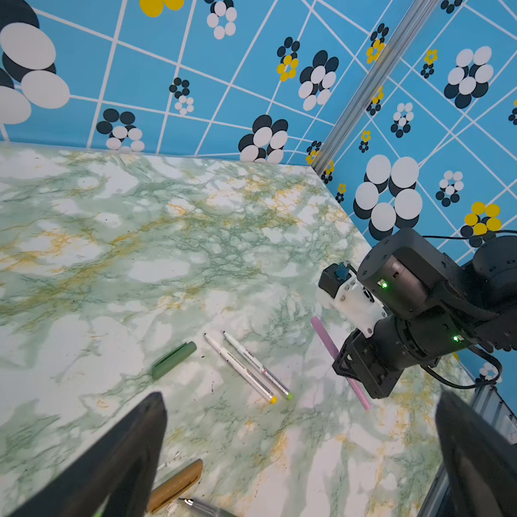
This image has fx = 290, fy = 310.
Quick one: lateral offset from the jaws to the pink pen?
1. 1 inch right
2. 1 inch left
1.
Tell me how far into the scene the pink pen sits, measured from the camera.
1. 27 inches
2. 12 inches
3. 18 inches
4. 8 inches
3.
